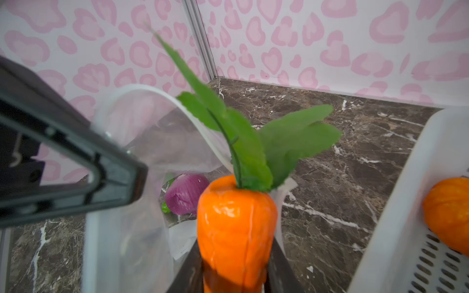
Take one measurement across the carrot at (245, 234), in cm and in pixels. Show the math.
True span ≈ 3.2 cm
Endpoints: (197, 234), (274, 234)
Apparent span = 274 - 197 = 77 px
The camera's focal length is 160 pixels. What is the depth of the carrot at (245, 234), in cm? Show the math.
Depth = focal length × true span / apparent span = 160 × 3.2 / 77 = 6.6 cm
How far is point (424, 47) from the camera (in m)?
0.30
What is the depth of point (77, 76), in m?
0.44
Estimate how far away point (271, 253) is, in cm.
7.1
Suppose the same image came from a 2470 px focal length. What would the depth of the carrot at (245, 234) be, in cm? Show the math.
Depth = focal length × true span / apparent span = 2470 × 3.2 / 77 = 102.6 cm
